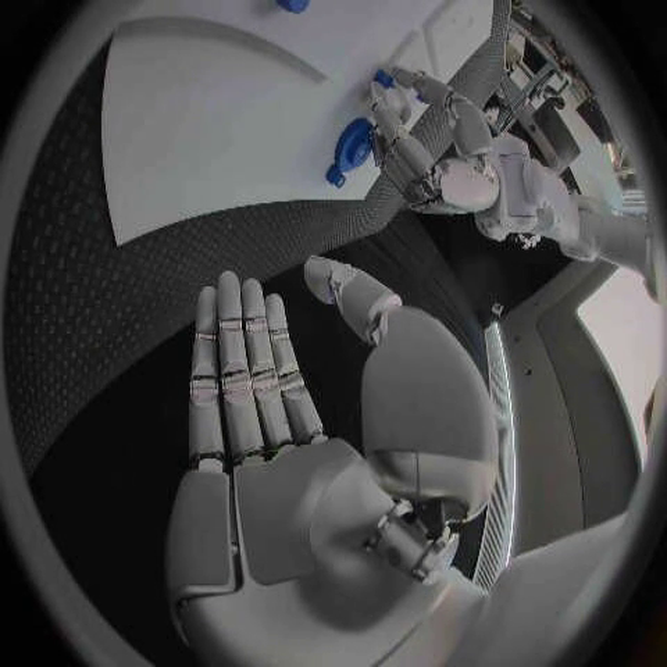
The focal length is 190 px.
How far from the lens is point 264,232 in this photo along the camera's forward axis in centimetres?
21.6

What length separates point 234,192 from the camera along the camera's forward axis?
13.5cm

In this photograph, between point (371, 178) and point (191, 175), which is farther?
point (371, 178)

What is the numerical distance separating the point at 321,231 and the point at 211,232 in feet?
0.755

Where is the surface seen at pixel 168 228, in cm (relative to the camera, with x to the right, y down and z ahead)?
(-12.8, -6.7, 10.8)

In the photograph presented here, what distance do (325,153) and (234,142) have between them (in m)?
0.116

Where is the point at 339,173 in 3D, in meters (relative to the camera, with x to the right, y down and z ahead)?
(0.015, -0.161, 0.203)

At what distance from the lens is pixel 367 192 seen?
0.351 metres

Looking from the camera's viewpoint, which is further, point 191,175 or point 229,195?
point 229,195

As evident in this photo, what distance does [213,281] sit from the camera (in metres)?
0.200

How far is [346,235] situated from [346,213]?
4.23 inches

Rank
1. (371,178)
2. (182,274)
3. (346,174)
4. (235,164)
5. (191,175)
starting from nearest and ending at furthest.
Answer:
(191,175), (235,164), (182,274), (346,174), (371,178)

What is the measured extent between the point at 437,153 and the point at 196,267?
689 mm

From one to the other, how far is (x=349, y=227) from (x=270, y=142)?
0.342 metres

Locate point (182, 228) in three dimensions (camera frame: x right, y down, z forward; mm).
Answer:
(-122, -70, 120)

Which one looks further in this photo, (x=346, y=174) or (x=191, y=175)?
(x=346, y=174)

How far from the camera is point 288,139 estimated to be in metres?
0.131

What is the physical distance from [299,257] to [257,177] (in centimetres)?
21.4

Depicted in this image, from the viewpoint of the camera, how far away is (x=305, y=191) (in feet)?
0.689

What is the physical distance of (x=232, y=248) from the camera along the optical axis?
7.44 inches

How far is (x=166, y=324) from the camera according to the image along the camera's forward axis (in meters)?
0.170

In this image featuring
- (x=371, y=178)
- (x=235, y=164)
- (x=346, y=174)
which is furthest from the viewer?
(x=371, y=178)

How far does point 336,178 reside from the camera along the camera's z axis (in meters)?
0.205
